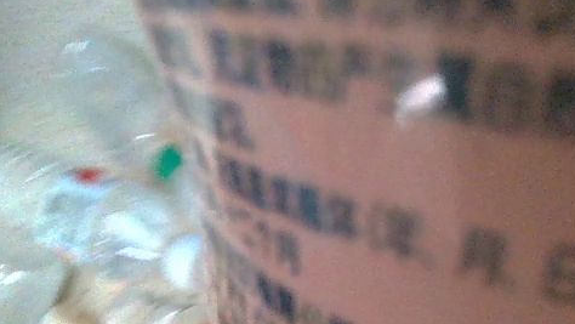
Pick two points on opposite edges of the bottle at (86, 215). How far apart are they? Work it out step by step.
True size: about 5.9 cm
Edge pixels: (71, 259), (104, 170)
Size in the image = sqrt((104 - 71)^2 + (259 - 170)^2) = 95 px
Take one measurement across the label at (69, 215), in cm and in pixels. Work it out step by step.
True size: about 5.4 cm
Edge pixels: (58, 249), (86, 169)
Size in the image = sqrt((86 - 58)^2 + (249 - 169)^2) = 85 px
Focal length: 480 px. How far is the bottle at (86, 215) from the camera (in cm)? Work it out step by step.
Depth = focal length * true size / size in the image = 480 * 5.9 / 95 = 29.8 cm
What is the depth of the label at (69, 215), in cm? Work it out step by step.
Depth = focal length * true size / size in the image = 480 * 5.4 / 85 = 30.5 cm
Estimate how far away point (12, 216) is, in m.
0.336
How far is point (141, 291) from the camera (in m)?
0.336
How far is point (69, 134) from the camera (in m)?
0.407
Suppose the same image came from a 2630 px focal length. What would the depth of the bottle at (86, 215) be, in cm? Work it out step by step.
Depth = focal length * true size / size in the image = 2630 * 5.9 / 95 = 163.3 cm
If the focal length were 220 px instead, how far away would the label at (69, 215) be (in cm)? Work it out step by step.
Depth = focal length * true size / size in the image = 220 * 5.4 / 85 = 14.0 cm
